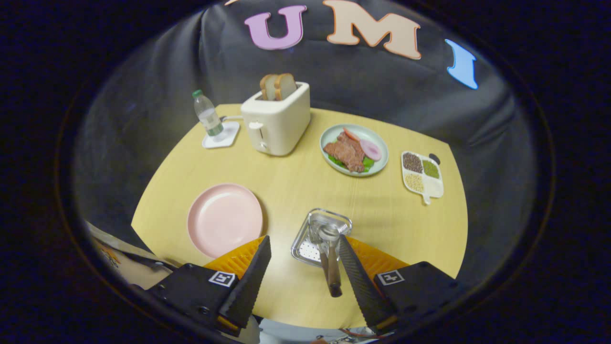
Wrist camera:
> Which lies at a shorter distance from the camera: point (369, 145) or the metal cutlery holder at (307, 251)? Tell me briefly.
Closer: the metal cutlery holder at (307, 251)
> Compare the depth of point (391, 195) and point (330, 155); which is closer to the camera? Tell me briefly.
Looks like point (391, 195).
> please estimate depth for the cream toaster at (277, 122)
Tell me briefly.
33.6 cm.
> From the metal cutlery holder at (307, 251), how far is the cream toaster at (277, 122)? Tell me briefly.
About 33.4 cm, straight-line.
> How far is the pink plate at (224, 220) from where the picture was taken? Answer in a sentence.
It's 33.8 cm away.
